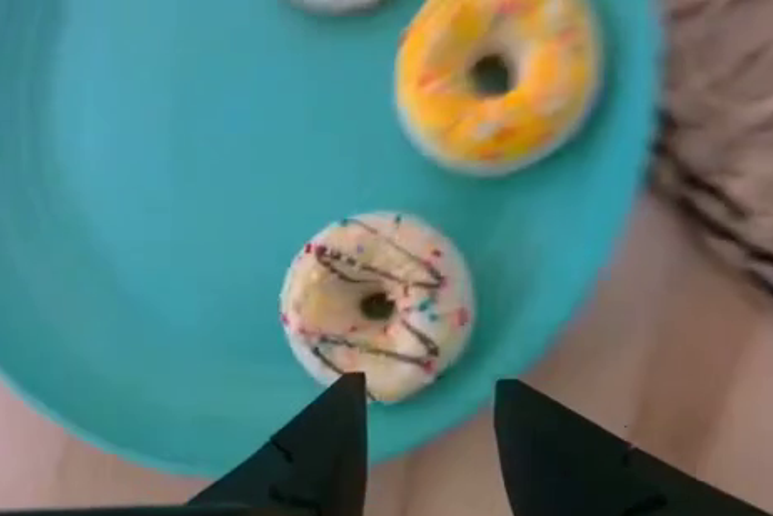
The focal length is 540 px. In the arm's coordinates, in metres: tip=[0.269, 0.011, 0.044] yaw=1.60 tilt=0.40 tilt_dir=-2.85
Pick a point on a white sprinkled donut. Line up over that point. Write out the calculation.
White sprinkled donut: pixel (376, 308)
Going straight down, the gripper lands at: (441, 383)
Offset right in the image ≈ -0.016 m
Offset up in the image ≈ 0.019 m
Image right, in the arm's axes = (cos(yaw), sin(yaw)) = (cos(1.60), sin(1.60)) = (-0.029, 1.000)
Image up, in the arm's axes = (-sin(yaw), cos(yaw)) = (-1.000, -0.029)
Move = offset right × image right + offset up × image up = -0.016 × (-0.029, 1.000) + 0.019 × (-1.000, -0.029) = (-0.019, -0.017) m
Goal = tip + move = (0.269, 0.011) + (-0.019, -0.017) = (0.250, -0.006) m
Distance to move = √((-0.019)² + (-0.017)²) = 0.025 m
Already lined up (within 0.02 m)? 0.025 ≥ 0.02, so no
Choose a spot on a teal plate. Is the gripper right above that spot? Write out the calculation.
Teal plate: pixel (101, 217)
Going straight down, the gripper lands at: (441, 383)
Offset right in the image ≈ -0.101 m
Offset up in the image ≈ 0.047 m
Image right, in the arm's axes = (cos(yaw), sin(yaw)) = (cos(1.60), sin(1.60)) = (-0.029, 1.000)
Image up, in the arm's axes = (-sin(yaw), cos(yaw)) = (-1.000, -0.029)
Move = offset right × image right + offset up × image up = -0.101 × (-0.029, 1.000) + 0.047 × (-1.000, -0.029) = (-0.044, -0.102) m
Goal = tip + move = (0.269, 0.011) + (-0.044, -0.102) = (0.225, -0.091) m
Distance to move = √((-0.044)² + (-0.102)²) = 0.111 m
Lined up (within 0.02 m)? 0.111 ≥ 0.02, so no
